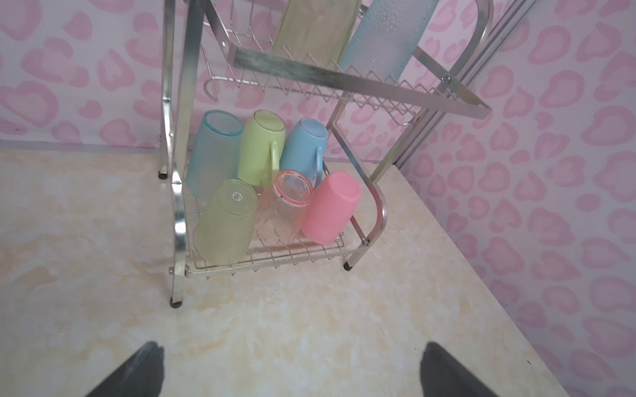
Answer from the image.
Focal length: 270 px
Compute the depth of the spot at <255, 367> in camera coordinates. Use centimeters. Roughly 34.5 centimeters from the viewpoint.
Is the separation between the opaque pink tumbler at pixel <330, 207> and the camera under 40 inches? Yes.
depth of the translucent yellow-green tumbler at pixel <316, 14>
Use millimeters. It's 276 millimeters away.
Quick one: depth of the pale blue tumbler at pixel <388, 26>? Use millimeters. That's 319 millimeters.
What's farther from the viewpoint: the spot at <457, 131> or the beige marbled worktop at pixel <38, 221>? That would be the spot at <457, 131>.
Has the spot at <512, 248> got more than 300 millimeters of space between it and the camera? Yes.
